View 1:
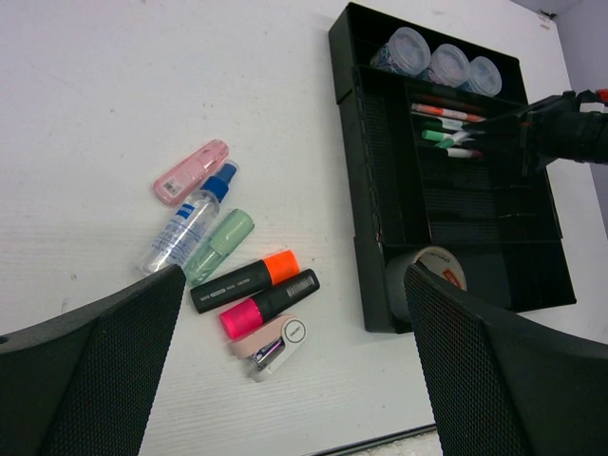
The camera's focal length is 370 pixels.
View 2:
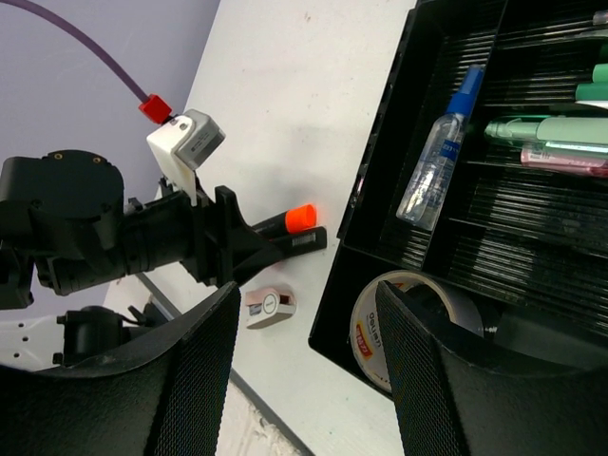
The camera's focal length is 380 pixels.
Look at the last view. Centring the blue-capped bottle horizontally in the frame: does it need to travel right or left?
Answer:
left
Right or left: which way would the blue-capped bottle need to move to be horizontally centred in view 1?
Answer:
right
